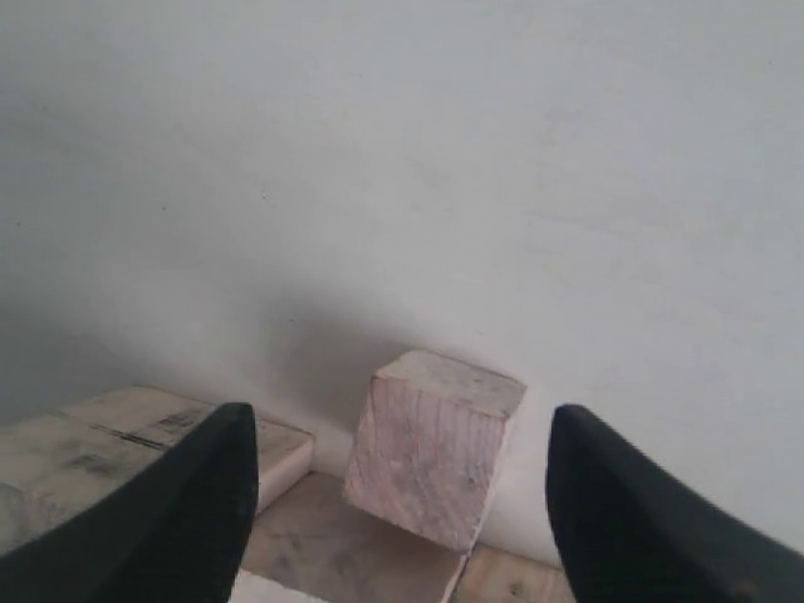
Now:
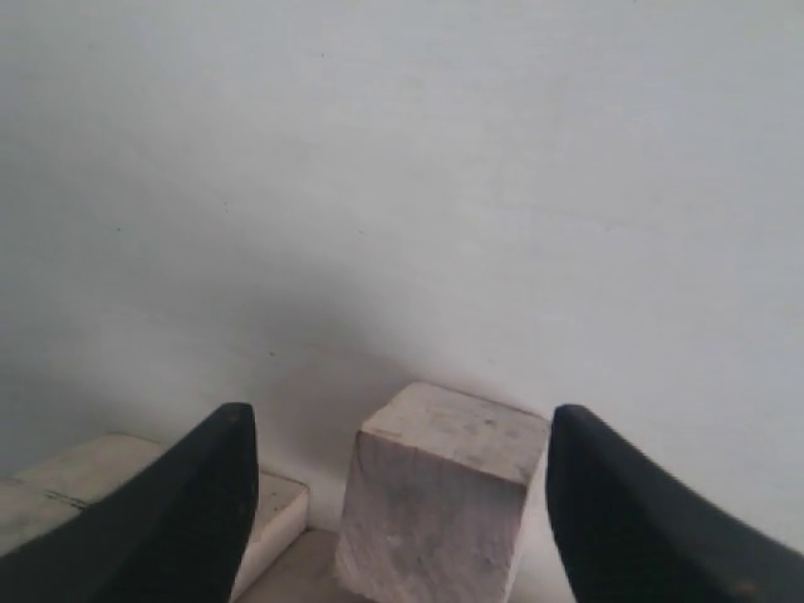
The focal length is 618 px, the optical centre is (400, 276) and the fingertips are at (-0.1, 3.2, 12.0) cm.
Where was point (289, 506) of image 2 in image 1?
[299, 448]
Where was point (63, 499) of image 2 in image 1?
[106, 430]
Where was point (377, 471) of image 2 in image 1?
[387, 409]
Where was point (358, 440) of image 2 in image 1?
[372, 383]
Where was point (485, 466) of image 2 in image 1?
[474, 406]
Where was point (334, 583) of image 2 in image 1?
[342, 502]
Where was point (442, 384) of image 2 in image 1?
[437, 352]
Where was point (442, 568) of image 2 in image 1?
[434, 487]
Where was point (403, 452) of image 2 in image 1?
[410, 394]
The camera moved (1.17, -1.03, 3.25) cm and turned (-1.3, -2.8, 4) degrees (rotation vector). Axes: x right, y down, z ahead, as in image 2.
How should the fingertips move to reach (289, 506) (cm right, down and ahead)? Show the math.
In image 1: (299, 448)
Lens distortion: small
With the camera's turn undone = (299, 448) rotated by (1.3, 2.8, -4) degrees = (342, 437)
Parallax in y = 437 − 506 = -69 px
Pixels from centre = 437 − 276 = 161 px
Depth = (focal length × move down − pixels from centre × move ahead) / parallax = (618 × (-1.03) − 161 × 3.25) / (-69) = (-636.54 − 523.25) / (-69) = -1159.79 / (-69) = 16.8 cm
Right of the camera = (x − centre x) × depth / focal length = (289 − 400) × 16.8 / 618 = -3.0 cm
Down from the camera = (y − centre y) × depth / focal length = (506 − 276) × 16.8 / 618 = 6.3 cm
Offset = (right, down, depth) − fingertips = (-3.0, 6.3, 16.8) − (-0.1, 3.2, 12.0) = (-2.9, 3.1, 4.8) cm
Between the fingers? no
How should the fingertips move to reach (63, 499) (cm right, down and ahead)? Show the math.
In image 1: (106, 430)
Lens distortion: small
With the camera's turn undone = (106, 430) rotated by (1.3, 2.8, -4) degrees = (154, 431)
Parallax in x = 154 − 63 = 91 px
Pixels from centre = 154 − 400 = -246 px
Depth = (focal length × move right − pixels from centre × move ahead) / parallax = (618 × 1.17 − (-246) × 3.25) / 91 = (723.06 − (-799.5)) / 91 = 1522.56 / 91 = 16.7 cm
Right of the camera = (x − centre x) × depth / focal length = (63 − 400) × 16.7 / 618 = -9.1 cm
Down from the camera = (y − centre y) × depth / focal length = (499 − 276) × 16.7 / 618 = 6.0 cm
Offset = (right, down, depth) − fingertips = (-9.1, 6.0, 16.7) − (-0.1, 3.2, 12.0) = (-9.0, 2.8, 4.7) cm
Between the fingers? no
